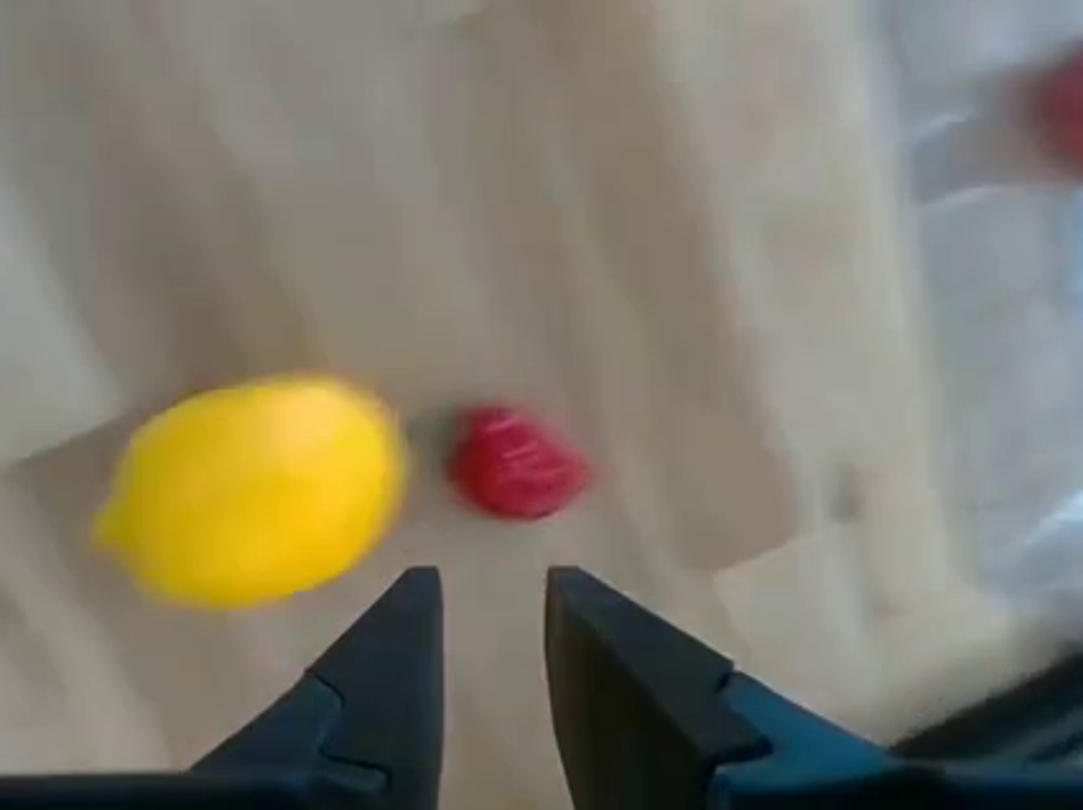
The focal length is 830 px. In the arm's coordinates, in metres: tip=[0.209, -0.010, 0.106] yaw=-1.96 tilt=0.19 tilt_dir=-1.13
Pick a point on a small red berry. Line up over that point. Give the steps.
Small red berry: pixel (521, 472)
Where the gripper would land: (411, 432)
Error right in the picture ≈ 0.026 m
Error up in the picture ≈ -0.008 m
Picture right, in the arm's axes = (cos(yaw), sin(yaw)) = (cos(-1.96), sin(-1.96)) = (-0.379, -0.925)
Picture up, in the arm's axes = (-sin(yaw), cos(yaw)) = (0.925, -0.379)
Move = error right * picture right + error up * picture up = 0.026 * (-0.379, -0.925) + (-0.008) * (0.925, -0.379) = (-0.017, -0.021) m
Target = tip + move = (0.209, -0.010) + (-0.017, -0.021) = (0.192, -0.031) m
Length of the move = sqrt((-0.017)^2 + (-0.021)^2) = 0.027 m
Lined up to begin with (within 0.02 m)? 0.027 >= 0.02, so no
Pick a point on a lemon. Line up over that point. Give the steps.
Lemon: pixel (258, 475)
Where the gripper would land: (411, 432)
Error right in the picture ≈ -0.038 m
Error up in the picture ≈ 0.001 m
Picture right, in the arm's axes = (cos(yaw), sin(yaw)) = (cos(-1.96), sin(-1.96)) = (-0.379, -0.925)
Picture up, in the arm's axes = (-sin(yaw), cos(yaw)) = (0.925, -0.379)
Move = error right * picture right + error up * picture up = -0.038 * (-0.379, -0.925) + 0.001 * (0.925, -0.379) = (0.015, 0.035) m
Target = tip + move = (0.209, -0.010) + (0.015, 0.035) = (0.224, 0.025) m
Length of the move = sqrt(0.015^2 + 0.035^2) = 0.038 m
Lined up to begin with (within 0.02 m)? 0.038 >= 0.02, so no
